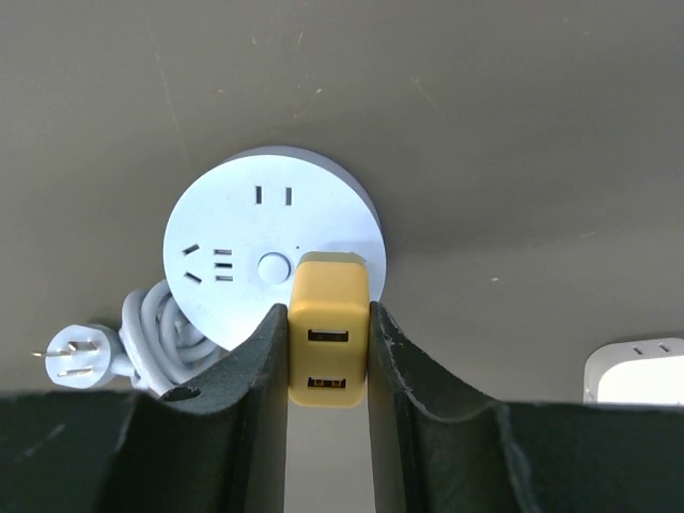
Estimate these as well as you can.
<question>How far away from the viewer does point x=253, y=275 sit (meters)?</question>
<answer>0.190 meters or so.</answer>
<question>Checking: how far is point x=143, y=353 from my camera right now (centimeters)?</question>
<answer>19.2 centimeters from the camera.</answer>
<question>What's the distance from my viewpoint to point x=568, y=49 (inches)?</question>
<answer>Looks like 6.8 inches.</answer>
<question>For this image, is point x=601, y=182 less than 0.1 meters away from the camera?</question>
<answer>No.</answer>
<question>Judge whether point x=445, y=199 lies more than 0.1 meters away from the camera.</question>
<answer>Yes.</answer>
